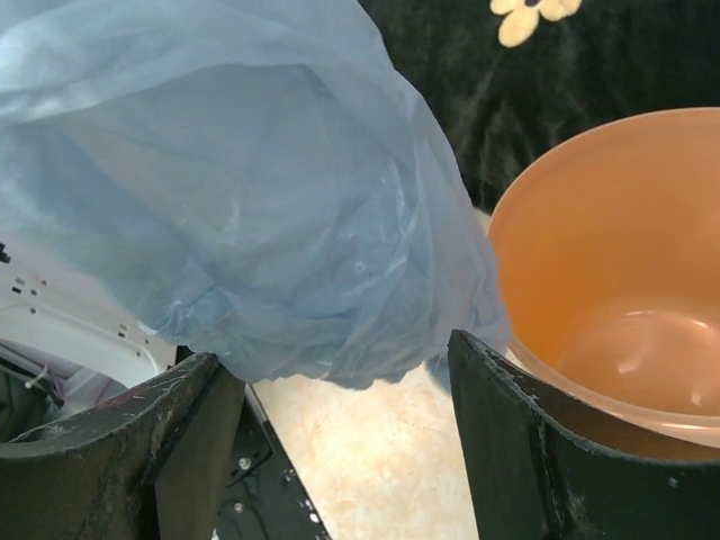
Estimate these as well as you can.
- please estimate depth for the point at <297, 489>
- approximately 558 millimeters
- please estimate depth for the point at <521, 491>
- approximately 86 millimeters
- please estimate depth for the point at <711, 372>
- approximately 461 millimeters
